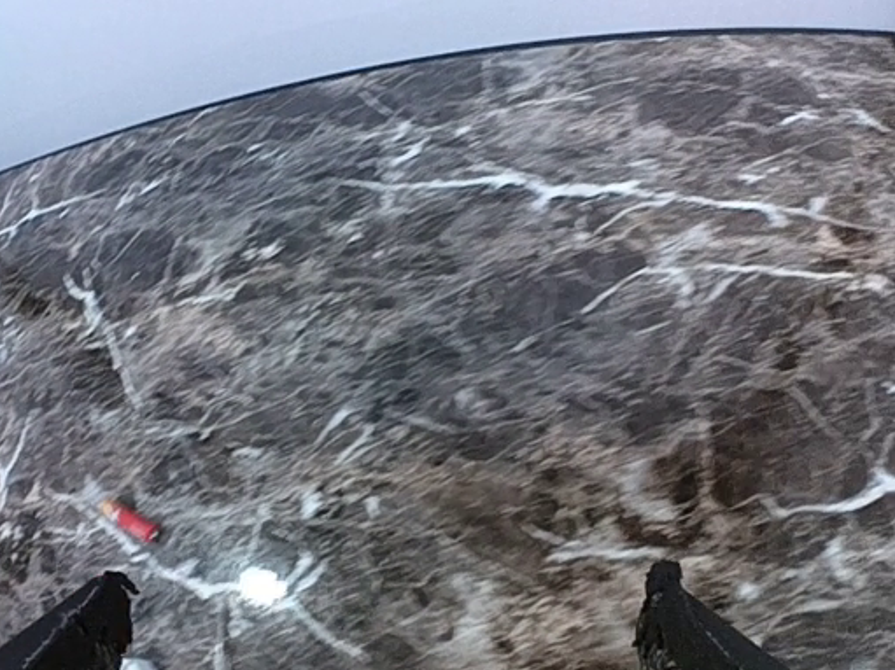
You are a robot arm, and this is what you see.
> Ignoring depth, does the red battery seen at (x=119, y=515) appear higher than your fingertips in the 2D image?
Yes
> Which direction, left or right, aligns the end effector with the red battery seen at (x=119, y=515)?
Left
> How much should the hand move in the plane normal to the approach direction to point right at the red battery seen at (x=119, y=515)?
Left 0.142 m, then down 0.134 m
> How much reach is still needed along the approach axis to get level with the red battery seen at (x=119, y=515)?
0.155 m
